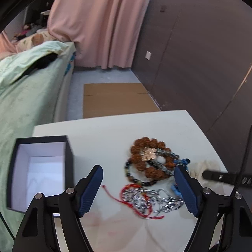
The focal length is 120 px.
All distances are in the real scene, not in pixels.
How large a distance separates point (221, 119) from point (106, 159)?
634mm

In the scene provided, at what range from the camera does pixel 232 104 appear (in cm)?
42.0

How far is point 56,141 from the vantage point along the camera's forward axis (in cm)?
16.0

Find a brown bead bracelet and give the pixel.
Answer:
(150,159)

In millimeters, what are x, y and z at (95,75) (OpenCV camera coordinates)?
(-395, -645, 1387)

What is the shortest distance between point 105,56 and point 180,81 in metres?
1.006

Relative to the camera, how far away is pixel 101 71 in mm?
1496

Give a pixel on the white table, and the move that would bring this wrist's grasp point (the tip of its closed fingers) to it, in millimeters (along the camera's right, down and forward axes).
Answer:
(106, 135), offset (-54, -25, 118)

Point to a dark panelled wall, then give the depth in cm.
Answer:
(214, 67), 48.4 cm

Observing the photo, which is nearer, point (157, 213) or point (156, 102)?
point (157, 213)

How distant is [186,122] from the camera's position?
1.021 ft

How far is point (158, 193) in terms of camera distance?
17.6 centimetres

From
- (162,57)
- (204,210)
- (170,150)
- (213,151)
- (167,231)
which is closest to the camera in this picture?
(204,210)

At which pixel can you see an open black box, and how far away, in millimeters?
(40,170), 163 millimeters

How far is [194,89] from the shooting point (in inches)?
26.33

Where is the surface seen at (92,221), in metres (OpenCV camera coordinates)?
(-0.054, 0.139, 0.130)

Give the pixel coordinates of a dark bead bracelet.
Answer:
[135,177]

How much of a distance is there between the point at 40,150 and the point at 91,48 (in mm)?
1450

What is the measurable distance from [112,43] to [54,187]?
4.997 ft

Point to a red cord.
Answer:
[135, 202]

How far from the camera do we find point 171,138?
26.3 centimetres

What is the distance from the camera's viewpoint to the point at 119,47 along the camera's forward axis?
1.278m

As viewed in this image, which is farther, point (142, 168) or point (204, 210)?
point (142, 168)
